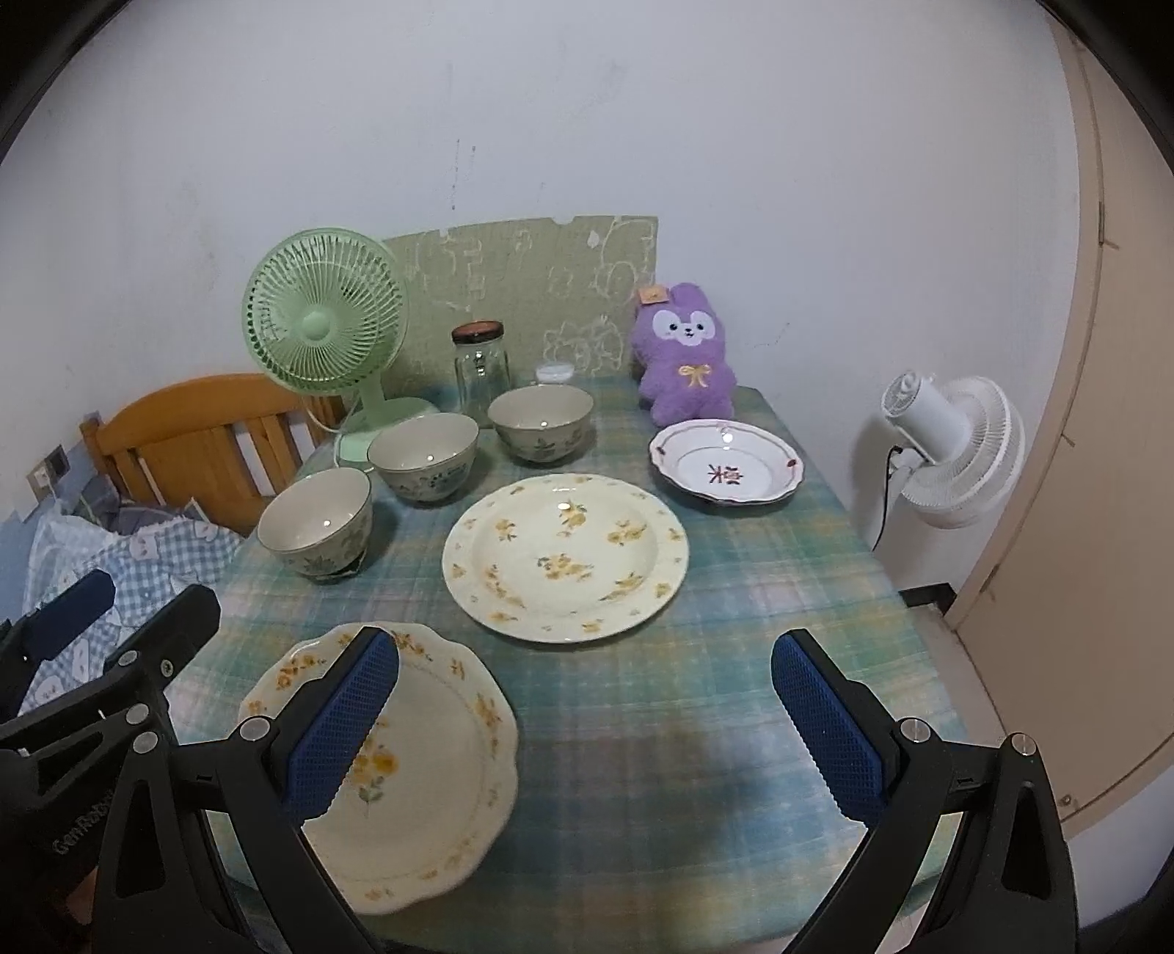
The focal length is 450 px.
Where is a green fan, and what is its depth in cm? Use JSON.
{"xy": [323, 299], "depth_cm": 40.3}
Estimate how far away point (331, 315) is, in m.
0.415
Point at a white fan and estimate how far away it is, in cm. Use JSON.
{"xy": [963, 461], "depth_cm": 54.5}
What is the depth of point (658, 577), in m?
0.346
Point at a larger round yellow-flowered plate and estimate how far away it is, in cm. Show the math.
Location: (560, 558)
Edges: (442, 558), (687, 558)
Size in the image = 687 - 442 = 245 px
Real size ~ 20.5 cm
Distance from the camera = focal length * real size / size in the image = 450 * 20.5 / 245 = 37.7 cm
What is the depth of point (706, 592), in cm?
37.1
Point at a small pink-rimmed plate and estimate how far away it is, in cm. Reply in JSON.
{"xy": [723, 461], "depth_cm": 52.6}
